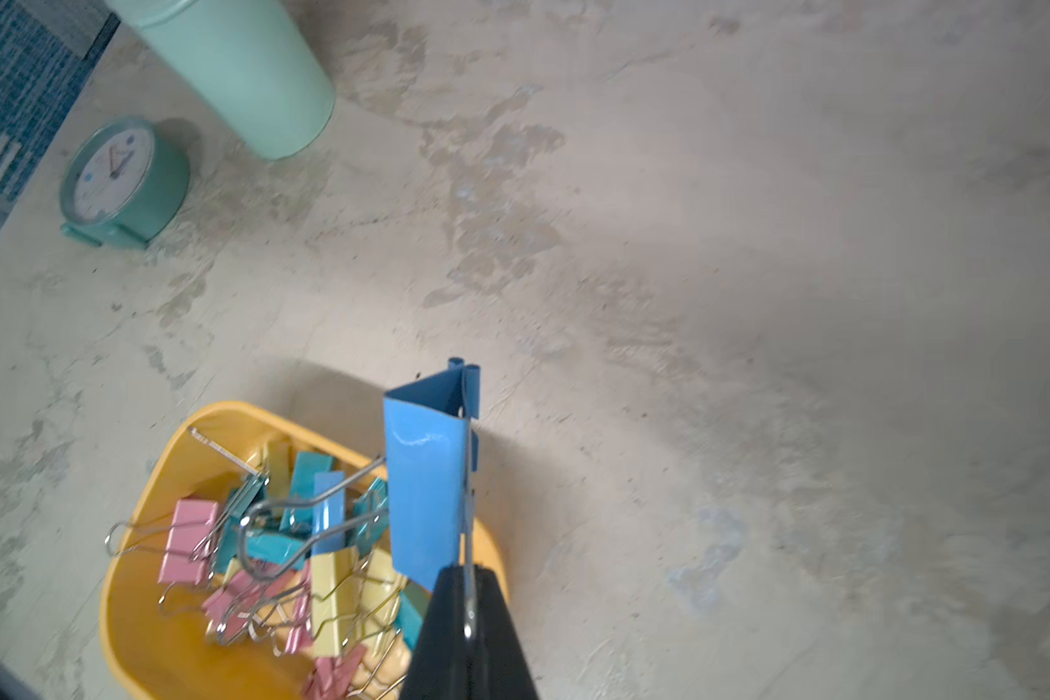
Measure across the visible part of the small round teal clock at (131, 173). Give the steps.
True span ≈ 12.5 cm
Opposite edges: (92, 245), (155, 130)
Apparent span = √((155 − 92)² + (245 − 130)²) = 131 px
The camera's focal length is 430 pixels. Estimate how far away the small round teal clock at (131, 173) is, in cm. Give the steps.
Depth = focal length × true span / apparent span = 430 × 12.5 / 131 = 41.0 cm
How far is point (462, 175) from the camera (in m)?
0.371
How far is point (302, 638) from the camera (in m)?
0.279
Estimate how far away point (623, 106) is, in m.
0.350
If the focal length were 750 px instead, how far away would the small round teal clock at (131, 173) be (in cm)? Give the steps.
Depth = focal length × true span / apparent span = 750 × 12.5 / 131 = 71.6 cm
